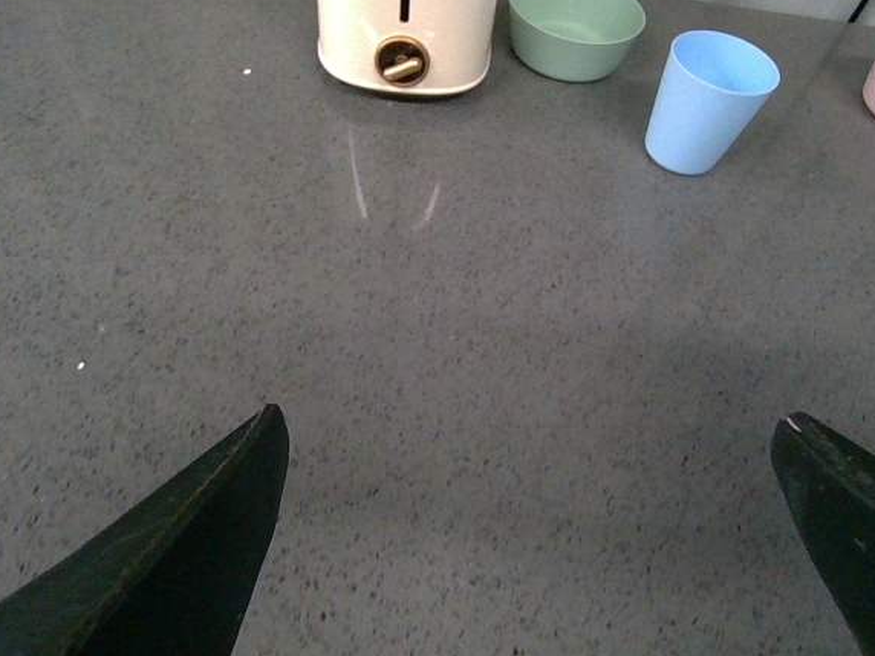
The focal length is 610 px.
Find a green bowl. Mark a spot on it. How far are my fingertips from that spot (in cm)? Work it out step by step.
Where the fingertips would meet: pixel (524, 431), depth ≈ 10.2 cm
Green bowl: pixel (578, 25), depth ≈ 57.2 cm
Forward = object depth − fingertip depth = 57.2 − 10.2 = 47.0 cm
Right of the fingertips ≈ 9.3 cm
Down from the fingertips ≈ -28.3 cm
Distance = √(forward² + right² + down²) = √(47.0² + 9.3² + (-28.3)²) = 55.6 cm
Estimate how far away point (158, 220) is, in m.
0.373
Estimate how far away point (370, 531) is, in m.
0.273
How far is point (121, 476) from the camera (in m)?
0.275
